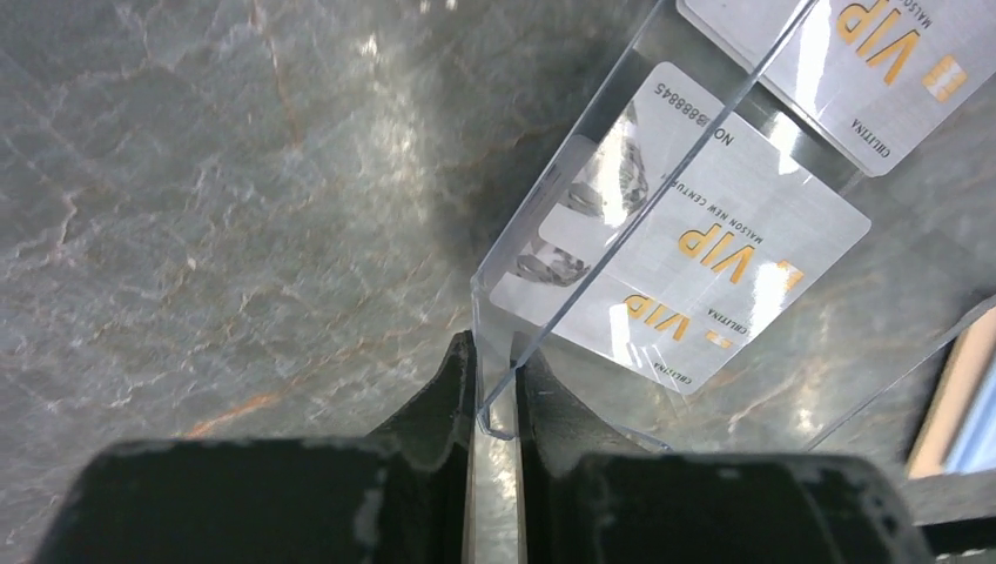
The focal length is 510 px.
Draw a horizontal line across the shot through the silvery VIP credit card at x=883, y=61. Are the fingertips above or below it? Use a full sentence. In the shot, the fingertips are below the silvery VIP credit card at x=883, y=61.
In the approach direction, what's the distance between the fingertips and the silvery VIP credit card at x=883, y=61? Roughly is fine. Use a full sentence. The along-axis distance from the fingertips to the silvery VIP credit card at x=883, y=61 works out to 0.05 m.
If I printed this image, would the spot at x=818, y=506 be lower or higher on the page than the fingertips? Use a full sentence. In the image, the spot at x=818, y=506 appears lower than the fingertips.
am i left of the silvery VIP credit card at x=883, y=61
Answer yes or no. yes
